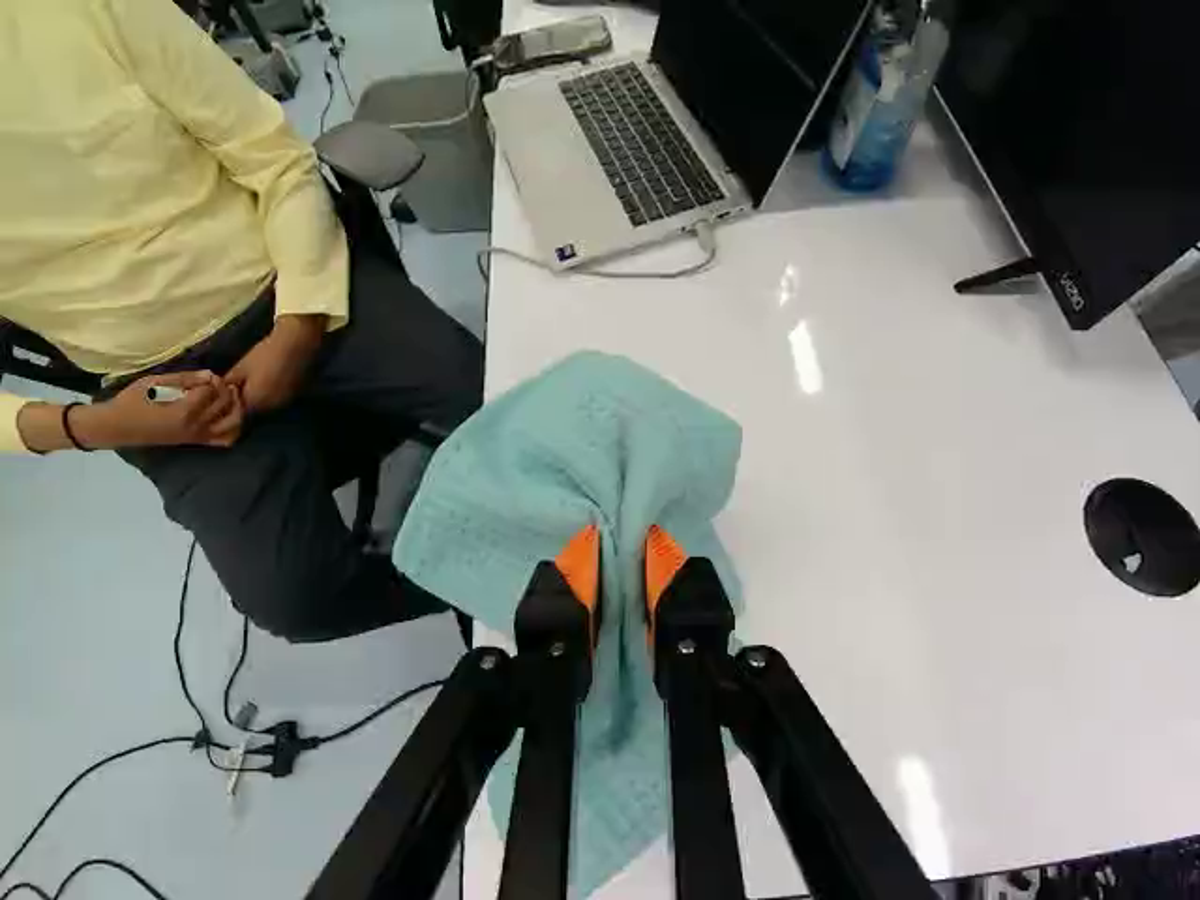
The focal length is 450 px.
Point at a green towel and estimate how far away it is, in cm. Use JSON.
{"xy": [510, 507], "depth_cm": 20.1}
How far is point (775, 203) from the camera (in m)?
0.48
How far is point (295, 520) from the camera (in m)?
0.58
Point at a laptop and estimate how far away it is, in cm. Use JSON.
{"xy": [630, 150], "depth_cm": 50.2}
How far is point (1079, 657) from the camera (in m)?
0.29
